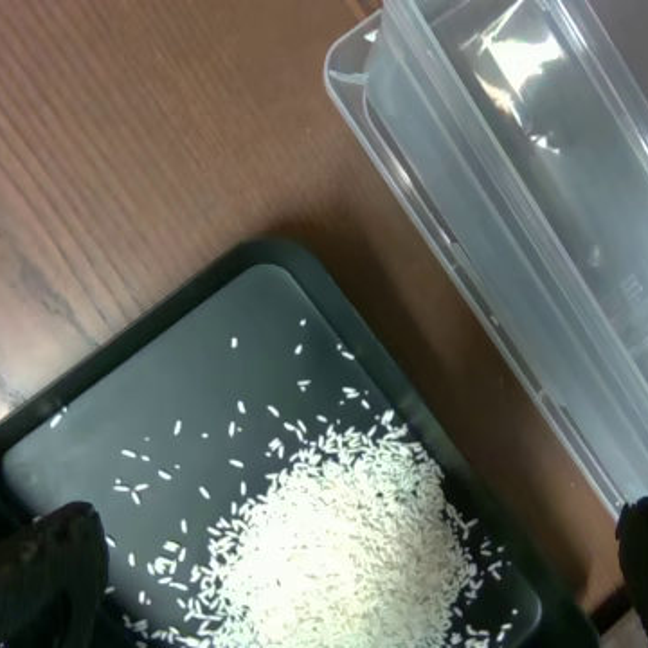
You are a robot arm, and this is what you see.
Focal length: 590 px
[INFO] the black tray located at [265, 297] fingertip range: 20.0 centimeters
